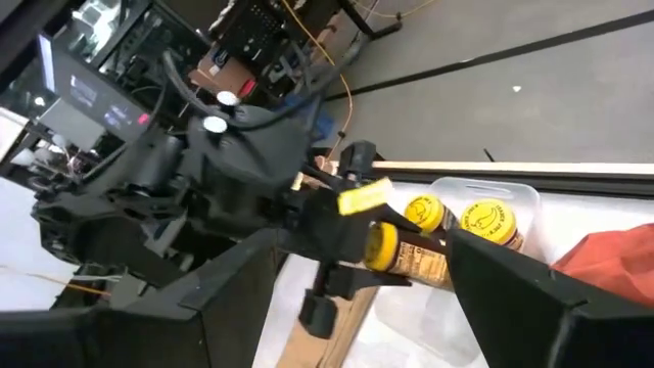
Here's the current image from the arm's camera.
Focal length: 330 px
**Question:** Using clock directions with 12 straight ahead, is the yellow-lidded jar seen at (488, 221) nearer 3 o'clock or 9 o'clock for someone in front of the camera facing it?
**Answer:** 9 o'clock

**Question:** Taking the gripper as zero, is the yellow-lidded jar's sideways error toward the camera's right or left?
**Answer:** Right

**Question:** Assuming grippers parked at each side edge of the image and the closer one picks things up, will the right gripper pick up the orange cloth seen at (609, 261)?
**Answer:** Yes

**Question:** Splitting the image down the middle, would the left piece hold less or more of the orange cloth seen at (609, 261) than the right piece?
**Answer:** Less

